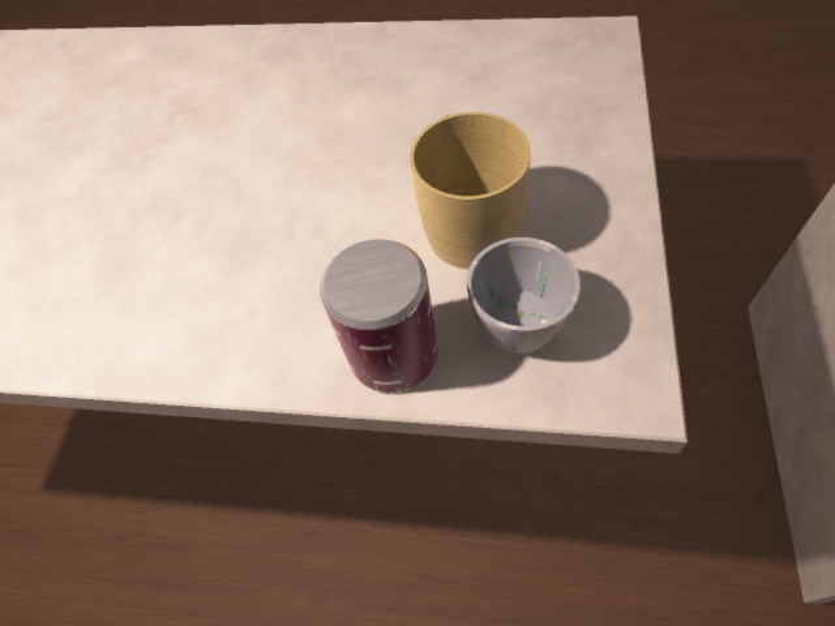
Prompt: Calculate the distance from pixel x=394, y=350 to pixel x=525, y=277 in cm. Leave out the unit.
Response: 14.3

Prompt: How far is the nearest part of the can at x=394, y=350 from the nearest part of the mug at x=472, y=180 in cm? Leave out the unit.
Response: 5.6

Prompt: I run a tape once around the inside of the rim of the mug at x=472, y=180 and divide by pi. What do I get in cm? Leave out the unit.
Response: 8.8

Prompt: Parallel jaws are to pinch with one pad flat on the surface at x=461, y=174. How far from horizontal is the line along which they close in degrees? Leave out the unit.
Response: 5

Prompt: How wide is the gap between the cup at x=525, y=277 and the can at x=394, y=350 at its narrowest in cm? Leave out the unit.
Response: 2.8

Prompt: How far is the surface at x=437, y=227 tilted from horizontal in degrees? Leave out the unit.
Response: 87

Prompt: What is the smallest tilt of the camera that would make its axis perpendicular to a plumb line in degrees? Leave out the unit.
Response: 58

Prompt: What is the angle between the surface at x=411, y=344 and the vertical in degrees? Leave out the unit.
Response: 0

